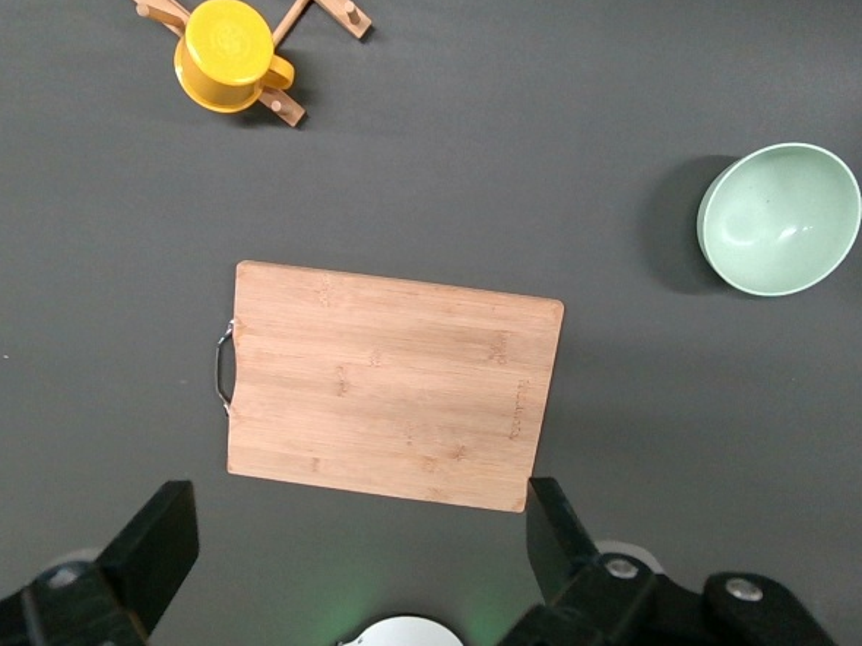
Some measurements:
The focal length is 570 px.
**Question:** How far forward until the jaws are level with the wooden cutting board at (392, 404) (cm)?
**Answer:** 42.3 centimetres.

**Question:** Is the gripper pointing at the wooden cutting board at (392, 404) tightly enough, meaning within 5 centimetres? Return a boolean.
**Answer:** False

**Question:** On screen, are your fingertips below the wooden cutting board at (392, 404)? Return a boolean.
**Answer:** True.

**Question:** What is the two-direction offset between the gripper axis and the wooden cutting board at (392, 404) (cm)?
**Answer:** Right by 0.3 centimetres; down by 8.2 centimetres.

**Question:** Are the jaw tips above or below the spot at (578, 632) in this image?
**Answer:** Above.

